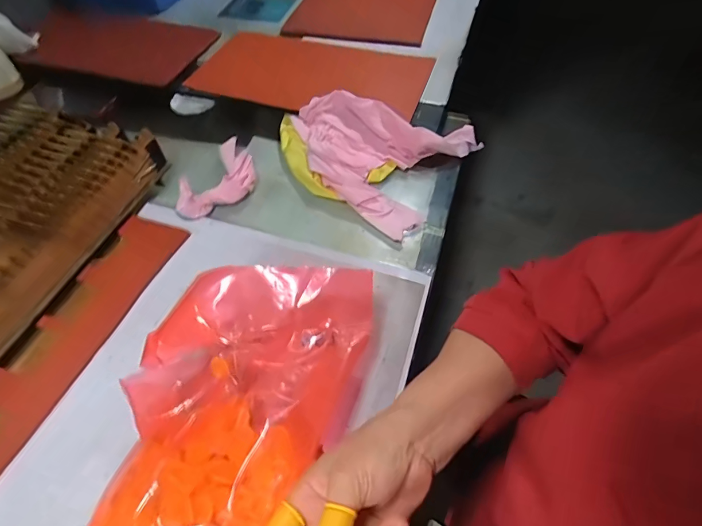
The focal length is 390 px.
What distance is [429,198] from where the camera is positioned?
556 millimetres

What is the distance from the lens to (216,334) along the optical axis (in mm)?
356

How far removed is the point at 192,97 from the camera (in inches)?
27.53

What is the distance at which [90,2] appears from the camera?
2.935ft

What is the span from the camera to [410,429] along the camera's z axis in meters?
0.263

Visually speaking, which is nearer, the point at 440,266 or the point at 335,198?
the point at 335,198

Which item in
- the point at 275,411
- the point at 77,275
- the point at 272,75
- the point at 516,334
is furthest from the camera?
the point at 272,75

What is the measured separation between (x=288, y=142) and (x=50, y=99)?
0.592 meters

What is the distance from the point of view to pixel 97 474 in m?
0.355

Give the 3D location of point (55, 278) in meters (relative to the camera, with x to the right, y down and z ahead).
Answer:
(-0.331, 0.018, 0.438)

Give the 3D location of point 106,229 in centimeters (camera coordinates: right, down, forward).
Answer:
(-30.9, -4.2, 49.4)

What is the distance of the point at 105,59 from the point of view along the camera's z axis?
75.4 cm

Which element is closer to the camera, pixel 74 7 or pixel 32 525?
pixel 32 525

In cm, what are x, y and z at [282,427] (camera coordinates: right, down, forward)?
(-6.4, 15.3, 36.4)

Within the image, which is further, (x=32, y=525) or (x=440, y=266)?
(x=440, y=266)

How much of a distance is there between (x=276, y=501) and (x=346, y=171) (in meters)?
0.401

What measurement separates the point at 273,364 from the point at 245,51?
0.765 metres

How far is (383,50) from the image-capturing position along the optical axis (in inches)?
28.73

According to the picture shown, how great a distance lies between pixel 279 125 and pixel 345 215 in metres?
0.231

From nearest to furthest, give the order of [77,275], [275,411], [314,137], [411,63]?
[275,411], [77,275], [314,137], [411,63]

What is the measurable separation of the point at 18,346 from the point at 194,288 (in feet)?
0.771

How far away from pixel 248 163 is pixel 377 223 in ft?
0.719

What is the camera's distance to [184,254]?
50.2 centimetres
